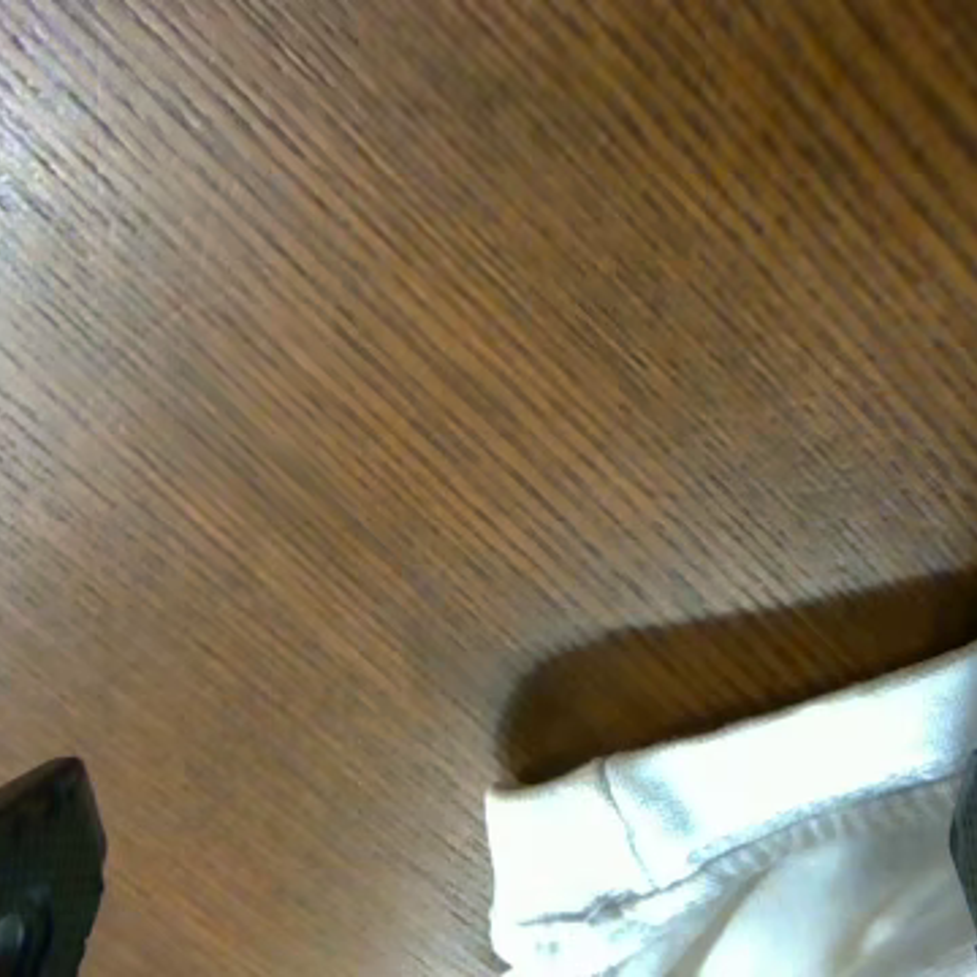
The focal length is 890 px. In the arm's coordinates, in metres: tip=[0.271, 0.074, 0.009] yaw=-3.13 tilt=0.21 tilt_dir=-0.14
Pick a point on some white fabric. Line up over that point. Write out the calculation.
White fabric: pixel (734, 853)
Where the gripper would land: (561, 689)
Error right in the picture ~ 0.024 m
Error up in the picture ~ -0.023 m
Picture right, in the arm's axes = (cos(yaw), sin(yaw)) = (cos(-3.13), sin(-3.13)) = (-1.000, -0.012)
Picture up, in the arm's axes = (-sin(yaw), cos(yaw)) = (0.012, -1.000)
Move = error right * picture right + error up * picture up = 0.024 * (-1.000, -0.012) + (-0.023) * (0.012, -1.000) = (-0.024, 0.023) m
Target = tip + move = (0.271, 0.074) + (-0.024, 0.023) = (0.247, 0.097) m
Distance to move = sqrt((-0.024)**2 + 0.023**2) = 0.033 m
Lined up to begin with (within 0.02 m)? 0.033 >= 0.02, so no
